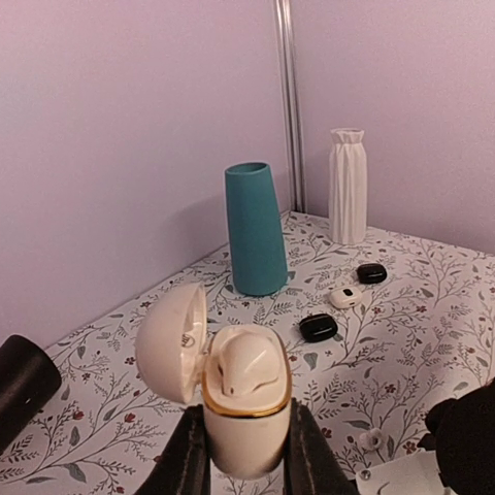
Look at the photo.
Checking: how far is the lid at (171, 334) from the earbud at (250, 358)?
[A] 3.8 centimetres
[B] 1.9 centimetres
B
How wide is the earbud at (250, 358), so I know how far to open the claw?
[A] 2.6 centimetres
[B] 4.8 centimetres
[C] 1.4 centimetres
C
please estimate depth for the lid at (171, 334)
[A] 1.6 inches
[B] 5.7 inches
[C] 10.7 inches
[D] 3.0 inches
D
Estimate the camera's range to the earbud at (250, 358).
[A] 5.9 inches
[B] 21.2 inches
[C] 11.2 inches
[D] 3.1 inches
D
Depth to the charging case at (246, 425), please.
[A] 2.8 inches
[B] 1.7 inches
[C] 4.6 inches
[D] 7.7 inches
A
